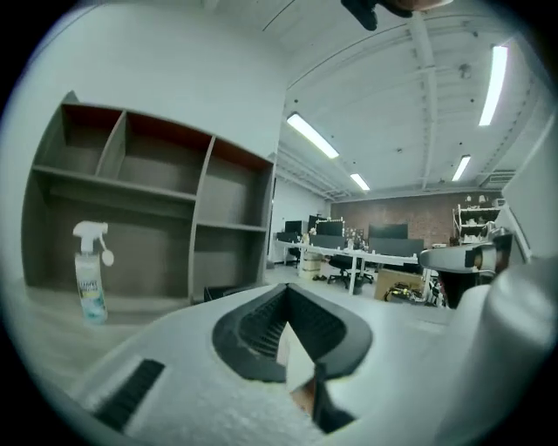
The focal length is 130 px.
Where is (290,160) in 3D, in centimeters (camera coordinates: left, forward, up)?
(-20.7, 299.4, 146.6)

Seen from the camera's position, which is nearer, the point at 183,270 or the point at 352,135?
the point at 183,270

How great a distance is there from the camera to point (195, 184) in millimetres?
429

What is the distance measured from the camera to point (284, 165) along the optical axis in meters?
3.546

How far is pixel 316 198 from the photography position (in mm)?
5043

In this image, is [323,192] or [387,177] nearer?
[387,177]

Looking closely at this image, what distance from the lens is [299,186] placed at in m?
4.489

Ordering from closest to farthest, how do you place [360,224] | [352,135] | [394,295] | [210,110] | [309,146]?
1. [210,110]
2. [394,295]
3. [352,135]
4. [309,146]
5. [360,224]

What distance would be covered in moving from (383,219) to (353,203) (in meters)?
1.259

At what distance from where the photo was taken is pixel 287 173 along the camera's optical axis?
150.74 inches

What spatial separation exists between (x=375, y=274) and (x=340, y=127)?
142.69 inches

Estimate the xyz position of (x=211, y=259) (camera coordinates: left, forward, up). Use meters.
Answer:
(0.277, 0.470, -0.148)

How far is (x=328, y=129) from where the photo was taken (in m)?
2.017

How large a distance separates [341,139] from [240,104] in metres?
2.408

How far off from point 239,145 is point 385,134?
2.797 meters

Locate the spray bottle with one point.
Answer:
[90, 287]

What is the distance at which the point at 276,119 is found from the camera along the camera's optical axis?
0.689m

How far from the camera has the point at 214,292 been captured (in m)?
0.299
